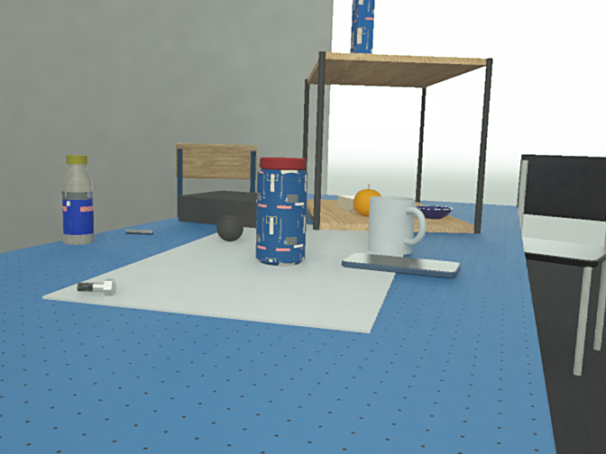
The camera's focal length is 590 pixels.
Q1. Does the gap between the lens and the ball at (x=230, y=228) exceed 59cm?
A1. Yes

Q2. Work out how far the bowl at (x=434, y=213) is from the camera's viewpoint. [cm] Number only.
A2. 120.7

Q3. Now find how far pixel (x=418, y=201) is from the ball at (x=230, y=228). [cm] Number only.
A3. 79.0

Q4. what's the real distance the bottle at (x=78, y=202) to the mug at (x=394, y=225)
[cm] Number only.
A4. 47.5

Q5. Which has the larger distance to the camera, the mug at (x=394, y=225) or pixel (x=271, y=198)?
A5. mug at (x=394, y=225)

